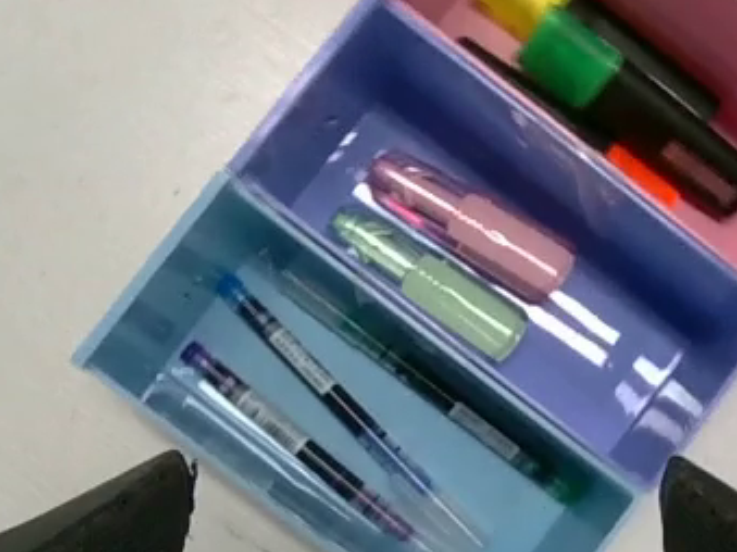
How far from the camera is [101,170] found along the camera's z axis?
1.153ft

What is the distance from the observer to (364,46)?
291 millimetres

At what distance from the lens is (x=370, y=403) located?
33.0cm

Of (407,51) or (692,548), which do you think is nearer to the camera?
(692,548)

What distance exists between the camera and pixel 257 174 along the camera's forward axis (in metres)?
0.29

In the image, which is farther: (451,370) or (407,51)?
(451,370)

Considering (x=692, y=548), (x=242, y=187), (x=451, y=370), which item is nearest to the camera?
(x=692, y=548)

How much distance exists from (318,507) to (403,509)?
33 mm

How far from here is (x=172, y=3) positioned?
35.9 cm

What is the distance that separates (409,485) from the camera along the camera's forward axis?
325mm

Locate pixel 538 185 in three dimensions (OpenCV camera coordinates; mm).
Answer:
(63, -33, 317)

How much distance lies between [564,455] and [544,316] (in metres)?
0.06

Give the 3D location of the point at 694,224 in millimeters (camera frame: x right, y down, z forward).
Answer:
(130, -21, 333)

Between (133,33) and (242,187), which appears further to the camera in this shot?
(133,33)

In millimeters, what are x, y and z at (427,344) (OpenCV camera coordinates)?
(19, 23, 277)

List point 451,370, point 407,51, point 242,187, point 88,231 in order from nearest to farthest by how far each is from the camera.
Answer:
point 242,187 < point 407,51 < point 451,370 < point 88,231

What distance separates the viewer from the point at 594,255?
32.9 centimetres

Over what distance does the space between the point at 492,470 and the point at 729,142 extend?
15.4 cm

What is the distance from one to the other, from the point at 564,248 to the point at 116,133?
18.0cm

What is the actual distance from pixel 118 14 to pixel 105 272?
0.335 feet

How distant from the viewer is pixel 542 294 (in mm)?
320

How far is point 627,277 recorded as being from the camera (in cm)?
32.7
